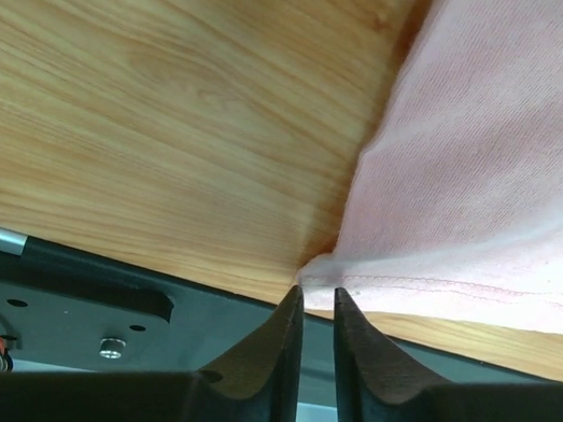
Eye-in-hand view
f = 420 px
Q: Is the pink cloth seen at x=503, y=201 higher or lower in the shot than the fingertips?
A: In the shot, the pink cloth seen at x=503, y=201 appears higher than the fingertips.
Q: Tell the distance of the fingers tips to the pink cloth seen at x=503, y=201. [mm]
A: Around 69 millimeters, I'd say.
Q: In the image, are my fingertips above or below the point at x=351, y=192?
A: In the image, the fingertips are below the point at x=351, y=192.
